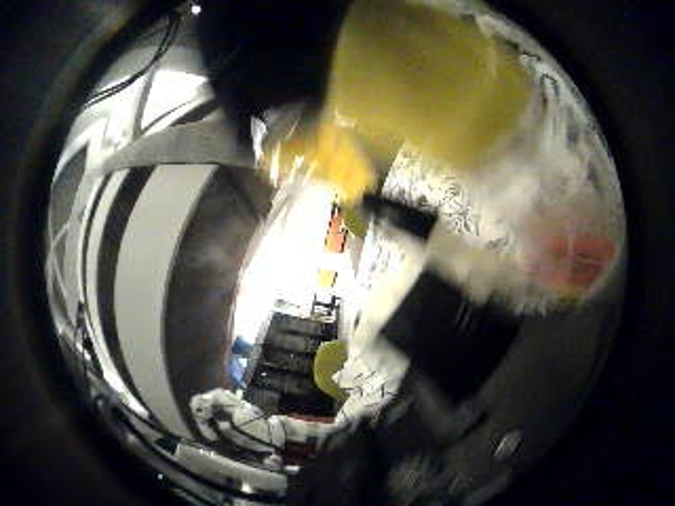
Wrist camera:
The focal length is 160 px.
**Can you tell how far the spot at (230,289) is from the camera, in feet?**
8.4 ft

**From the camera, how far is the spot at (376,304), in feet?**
1.5 ft

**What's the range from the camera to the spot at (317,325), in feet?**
13.4 ft

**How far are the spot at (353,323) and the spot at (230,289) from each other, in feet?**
9.3 ft

